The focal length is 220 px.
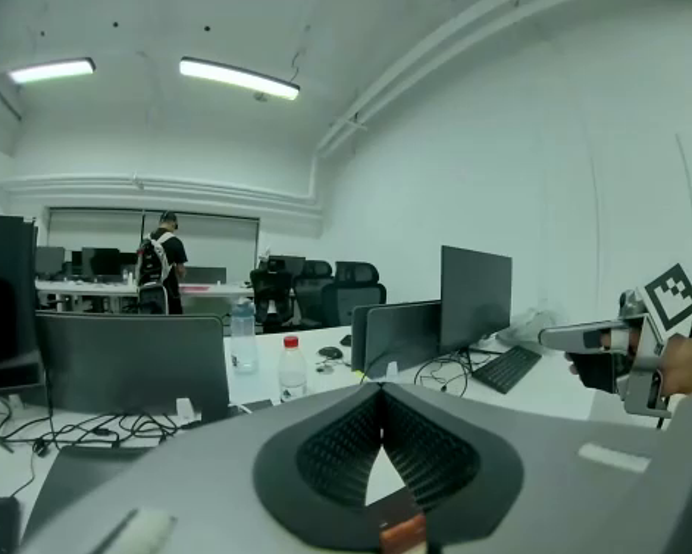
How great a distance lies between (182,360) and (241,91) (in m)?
3.34

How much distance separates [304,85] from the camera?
2.26 metres

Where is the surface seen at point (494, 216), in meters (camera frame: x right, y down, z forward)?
(0.973, -0.405, 1.236)

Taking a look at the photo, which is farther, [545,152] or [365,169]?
[365,169]

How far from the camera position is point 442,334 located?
25.72 inches

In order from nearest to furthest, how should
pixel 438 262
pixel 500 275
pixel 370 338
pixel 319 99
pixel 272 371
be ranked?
pixel 370 338 < pixel 272 371 < pixel 500 275 < pixel 438 262 < pixel 319 99

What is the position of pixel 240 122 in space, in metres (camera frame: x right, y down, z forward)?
(-1.671, -2.316, 2.861)

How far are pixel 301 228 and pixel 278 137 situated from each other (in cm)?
153.3

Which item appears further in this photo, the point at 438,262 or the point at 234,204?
the point at 234,204

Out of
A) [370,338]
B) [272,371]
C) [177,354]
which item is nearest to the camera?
[177,354]

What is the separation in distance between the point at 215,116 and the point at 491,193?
375.3 cm

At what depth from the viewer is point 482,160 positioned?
128.2cm

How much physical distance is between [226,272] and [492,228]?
355.6 cm

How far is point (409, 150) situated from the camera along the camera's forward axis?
1.96 metres

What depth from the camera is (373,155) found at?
2.50 metres

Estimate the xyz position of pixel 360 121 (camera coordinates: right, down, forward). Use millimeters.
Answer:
(127, -1835, 2281)

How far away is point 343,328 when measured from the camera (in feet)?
4.34

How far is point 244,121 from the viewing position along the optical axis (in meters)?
2.89

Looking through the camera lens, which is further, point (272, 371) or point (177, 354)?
point (272, 371)

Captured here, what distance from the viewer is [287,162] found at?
3310 mm

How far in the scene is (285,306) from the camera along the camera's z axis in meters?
2.76

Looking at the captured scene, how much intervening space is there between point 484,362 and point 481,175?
4.181 ft

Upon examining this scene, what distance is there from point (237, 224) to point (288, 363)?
136.10 inches
